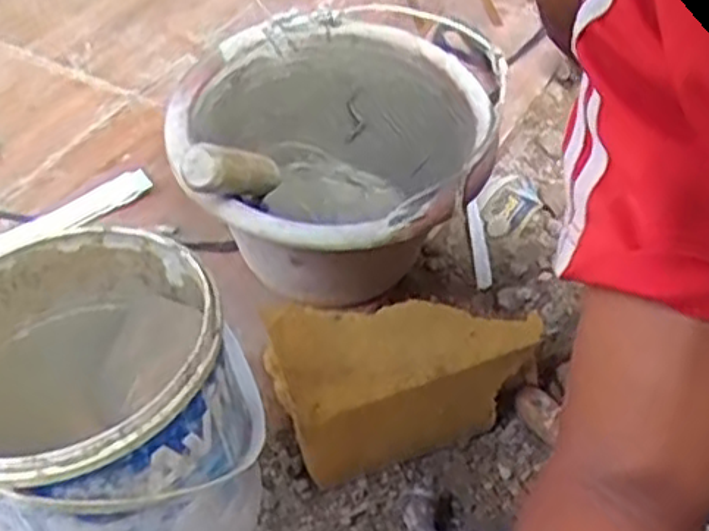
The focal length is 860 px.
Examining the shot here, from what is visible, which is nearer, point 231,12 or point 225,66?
point 225,66

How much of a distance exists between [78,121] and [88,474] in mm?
570

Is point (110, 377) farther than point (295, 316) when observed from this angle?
No

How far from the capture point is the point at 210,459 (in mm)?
500

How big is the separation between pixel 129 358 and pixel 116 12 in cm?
69.1

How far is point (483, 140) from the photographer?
0.661m

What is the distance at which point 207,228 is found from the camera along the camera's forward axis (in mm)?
809

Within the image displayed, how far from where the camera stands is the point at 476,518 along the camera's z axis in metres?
0.560

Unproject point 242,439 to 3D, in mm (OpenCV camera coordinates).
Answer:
(-69, 107, 528)

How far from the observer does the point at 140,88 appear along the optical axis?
3.125 feet

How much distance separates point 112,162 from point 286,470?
407mm

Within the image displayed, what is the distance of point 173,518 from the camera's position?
0.490m

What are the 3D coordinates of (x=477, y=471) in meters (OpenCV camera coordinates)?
(0.086, 0.144, 0.598)

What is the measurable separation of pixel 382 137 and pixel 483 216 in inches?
4.88

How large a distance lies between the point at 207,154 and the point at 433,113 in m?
0.244

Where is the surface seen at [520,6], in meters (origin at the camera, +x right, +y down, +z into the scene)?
(0.206, -0.321, 1.064)

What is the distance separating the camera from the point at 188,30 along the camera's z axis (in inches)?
42.27

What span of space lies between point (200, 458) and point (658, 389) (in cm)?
27.8

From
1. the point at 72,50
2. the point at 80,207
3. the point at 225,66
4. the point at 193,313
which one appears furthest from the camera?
the point at 72,50

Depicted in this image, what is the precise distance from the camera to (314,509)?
0.589 metres

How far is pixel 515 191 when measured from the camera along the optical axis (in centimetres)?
82.7

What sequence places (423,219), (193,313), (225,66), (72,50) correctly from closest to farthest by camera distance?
(193,313)
(423,219)
(225,66)
(72,50)

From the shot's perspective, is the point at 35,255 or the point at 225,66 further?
the point at 225,66
